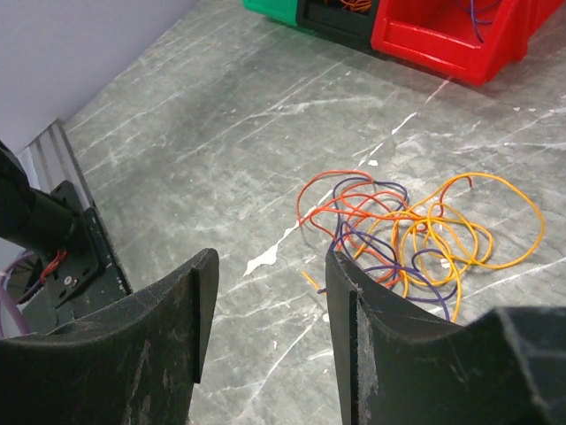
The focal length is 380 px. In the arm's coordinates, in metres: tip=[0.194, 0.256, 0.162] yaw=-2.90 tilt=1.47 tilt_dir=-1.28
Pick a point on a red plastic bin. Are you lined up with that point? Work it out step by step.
Red plastic bin: at (424, 30)
Where the gripper would land if lowered straight down: (368, 350)
Offset right in the picture ~ 0.092 m
Offset up in the picture ~ 0.247 m
Picture right, in the arm's axes = (cos(yaw), sin(yaw)) = (cos(-2.90), sin(-2.90)) = (-0.971, -0.239)
Picture up, in the arm's axes = (-sin(yaw), cos(yaw)) = (0.239, -0.971)
Move = offset right * picture right + offset up * picture up = 0.092 * (-0.971, -0.239) + 0.247 * (0.239, -0.971) = (-0.030, -0.262) m
New position = tip + move = (0.194, 0.256) + (-0.030, -0.262) = (0.164, -0.006) m
Length of the move = sqrt((-0.030)**2 + (-0.262)**2) = 0.264 m
Lined up (within 0.02 m)? 0.264 >= 0.02, so no
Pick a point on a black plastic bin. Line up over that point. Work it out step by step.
Black plastic bin: at (325, 18)
Where the gripper would land if lowered straight down: (368, 350)
Offset right in the picture ~ 0.004 m
Offset up in the picture ~ 0.341 m
Picture right, in the arm's axes = (cos(yaw), sin(yaw)) = (cos(-2.90), sin(-2.90)) = (-0.971, -0.239)
Picture up, in the arm's axes = (-sin(yaw), cos(yaw)) = (0.239, -0.971)
Move = offset right * picture right + offset up * picture up = 0.004 * (-0.971, -0.239) + 0.341 * (0.239, -0.971) = (0.078, -0.332) m
New position = tip + move = (0.194, 0.256) + (0.078, -0.332) = (0.272, -0.076) m
Length of the move = sqrt(0.078**2 + (-0.332)**2) = 0.341 m
Lined up before moving (within 0.02 m)? 0.341 >= 0.02, so no
